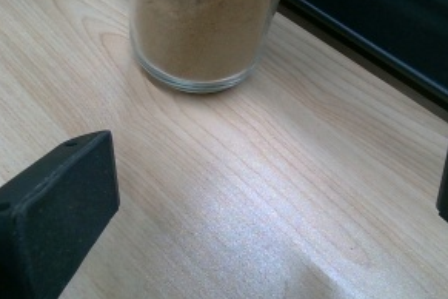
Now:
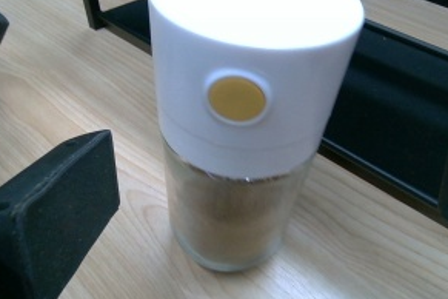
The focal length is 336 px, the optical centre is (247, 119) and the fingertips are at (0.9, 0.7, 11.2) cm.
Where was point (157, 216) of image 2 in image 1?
[116, 42]
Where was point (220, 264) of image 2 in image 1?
[182, 83]
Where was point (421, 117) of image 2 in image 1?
[403, 11]
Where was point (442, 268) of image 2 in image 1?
[408, 131]
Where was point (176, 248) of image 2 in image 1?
[132, 71]
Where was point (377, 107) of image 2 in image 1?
out of view
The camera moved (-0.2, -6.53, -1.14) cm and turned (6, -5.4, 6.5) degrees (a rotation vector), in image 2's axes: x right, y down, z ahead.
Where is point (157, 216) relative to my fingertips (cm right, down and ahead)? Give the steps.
In image 1: (116, 42)
Lens distortion: small
With the camera's turn undone = (116, 42) rotated by (-6, 5.4, -6.5) degrees = (148, 93)
Shift in y = 93 − 216 = -123 px
Pixels from centre = 93 − 119 = -26 px
Depth = (focal length × move down − pixels from centre × move ahead) ÷ shift = (336 × (-6.53) − (-26) × (-1.14)) ÷ (-123) = (-2194.08 − 29.64) ÷ (-123) = -2223.72 ÷ (-123) = 18.1 cm
Right of the camera = (x − centre x) × depth ÷ focal length = (157 − 247) × 18.1 ÷ 336 = -4.8 cm
Down from the camera = (y − centre y) × depth ÷ focal length = (216 − 119) × 18.1 ÷ 336 = 5.2 cm
Offset = (right, down, depth) − fingertips = (-4.8, 5.2, 18.1) − (0.9, 0.7, 11.2) = (-5.7, 4.5, 6.9) cm
Between the fingers? no
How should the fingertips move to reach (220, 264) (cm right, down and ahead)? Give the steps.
In image 1: (182, 83)
Lens distortion: small
With the camera's turn undone = (182, 83) rotated by (-6, 5.4, -6.5) degrees = (213, 124)
Shift in y = 124 − 264 = -140 px
Pixels from centre = 124 − 119 = 5 px
Depth = (focal length × move down − pixels from centre × move ahead) ÷ shift = (336 × (-6.53) − 5 × (-1.14)) ÷ (-140) = (-2194.08 − (-5.7)) ÷ (-140) = -2188.38 ÷ (-140) = 15.6 cm
Right of the camera = (x − centre x) × depth ÷ focal length = (220 − 247) × 15.6 ÷ 336 = -1.3 cm
Down from the camera = (y − centre y) × depth ÷ focal length = (264 − 119) × 15.6 ÷ 336 = 6.7 cm
Offset = (right, down, depth) − fingertips = (-1.3, 6.7, 15.6) − (0.9, 0.7, 11.2) = (-2.2, 6.0, 4.4) cm
Between the fingers? no
